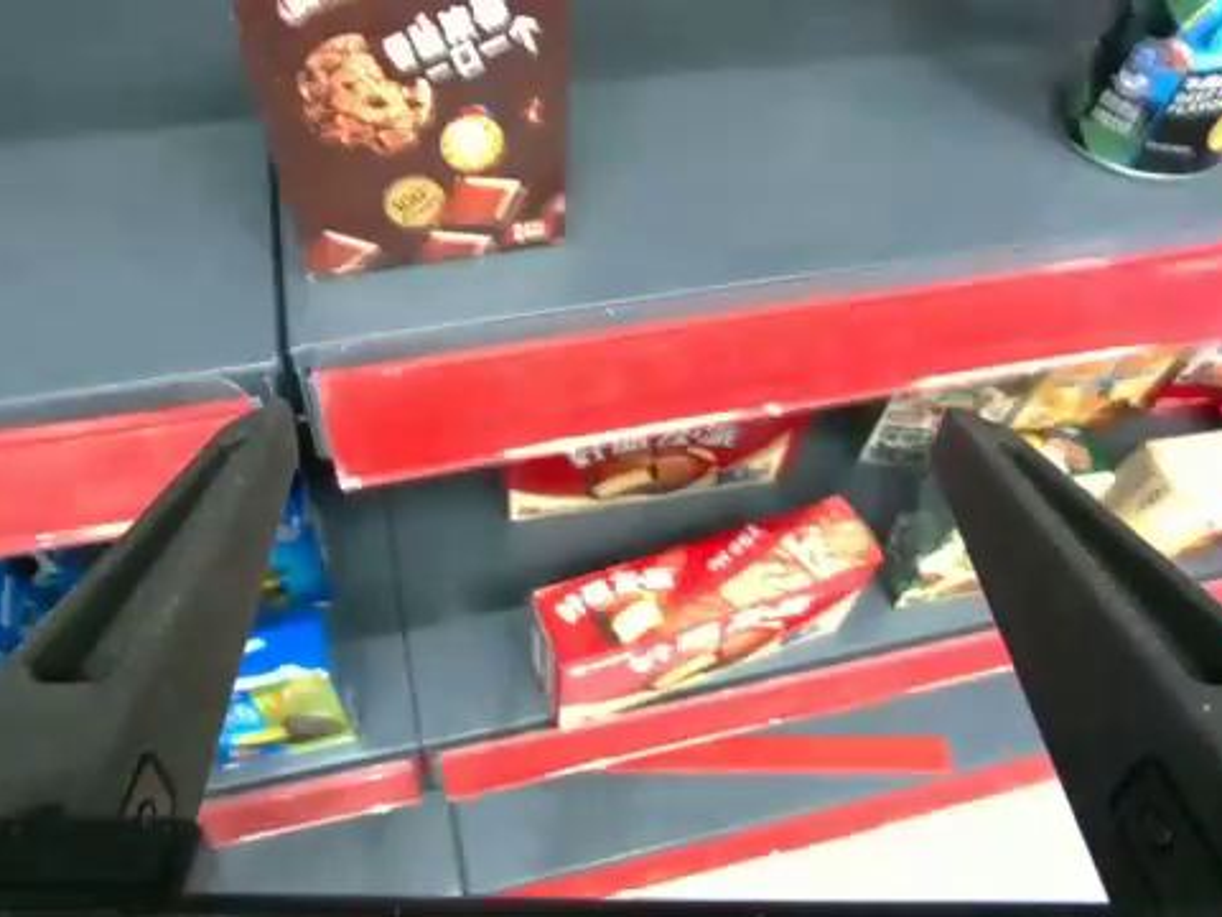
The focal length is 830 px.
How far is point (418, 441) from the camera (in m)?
0.31
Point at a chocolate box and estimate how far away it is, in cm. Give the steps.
Pixel: (416, 87)
Edge pixels: (271, 138), (566, 138)
Apparent size = 566 - 271 = 295 px
Real size ~ 10.2 cm
Depth = focal length * real size / apparent size = 830 * 10.2 / 295 = 28.7 cm
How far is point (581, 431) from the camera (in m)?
0.32
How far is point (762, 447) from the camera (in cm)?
72.6
